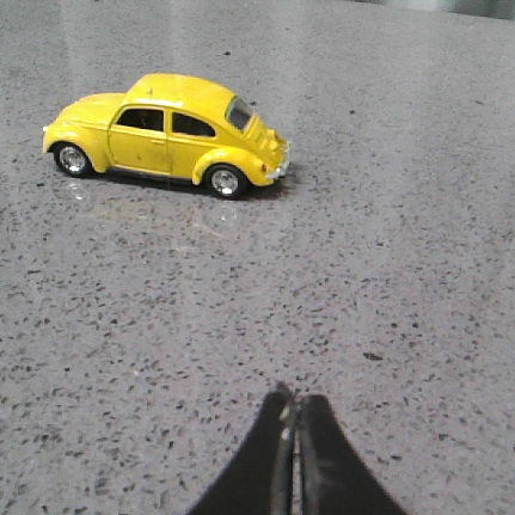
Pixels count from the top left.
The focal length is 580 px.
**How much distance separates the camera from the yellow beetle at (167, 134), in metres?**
0.250 metres

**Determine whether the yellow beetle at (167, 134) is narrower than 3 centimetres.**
no

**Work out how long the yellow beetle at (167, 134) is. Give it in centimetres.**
10.3 centimetres

